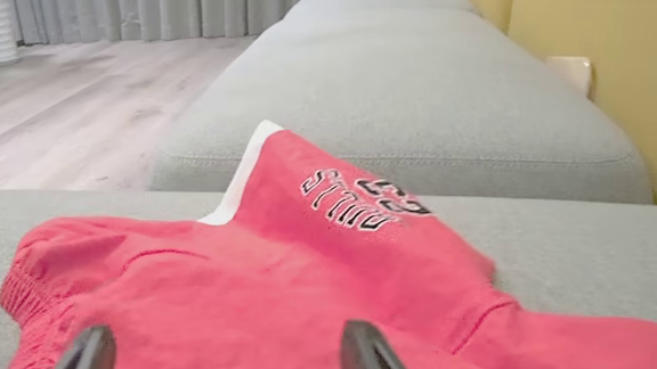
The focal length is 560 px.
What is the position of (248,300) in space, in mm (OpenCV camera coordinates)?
(-28, 41, 198)

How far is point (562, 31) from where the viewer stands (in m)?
1.121

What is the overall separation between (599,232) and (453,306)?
0.189m

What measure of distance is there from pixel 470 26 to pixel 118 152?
1034 millimetres

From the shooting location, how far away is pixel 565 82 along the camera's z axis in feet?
2.938

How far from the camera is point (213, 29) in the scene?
3.814m

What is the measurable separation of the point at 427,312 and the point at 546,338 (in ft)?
0.142

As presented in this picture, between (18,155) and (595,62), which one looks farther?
(18,155)

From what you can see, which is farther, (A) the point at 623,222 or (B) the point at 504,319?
(A) the point at 623,222

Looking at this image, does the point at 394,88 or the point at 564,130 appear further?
the point at 394,88

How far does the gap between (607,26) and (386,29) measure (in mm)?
390

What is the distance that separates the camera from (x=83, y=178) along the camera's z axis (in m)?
1.501

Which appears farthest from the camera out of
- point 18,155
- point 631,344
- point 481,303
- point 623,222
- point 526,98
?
point 18,155

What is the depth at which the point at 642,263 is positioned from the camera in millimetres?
334

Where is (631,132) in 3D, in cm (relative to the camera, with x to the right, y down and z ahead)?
(35.9, -5.6, 77.5)

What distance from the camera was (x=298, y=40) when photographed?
1.118 m

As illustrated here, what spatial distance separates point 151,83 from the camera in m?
2.607

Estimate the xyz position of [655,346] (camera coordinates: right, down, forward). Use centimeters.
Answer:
(10.1, 5.1, 18.8)

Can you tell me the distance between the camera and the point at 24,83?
2702 millimetres

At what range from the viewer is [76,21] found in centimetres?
382.2

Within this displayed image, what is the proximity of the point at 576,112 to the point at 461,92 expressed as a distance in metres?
0.130

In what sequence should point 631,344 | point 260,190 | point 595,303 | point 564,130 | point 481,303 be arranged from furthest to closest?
point 564,130
point 260,190
point 595,303
point 481,303
point 631,344

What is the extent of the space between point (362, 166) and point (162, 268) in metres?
0.445
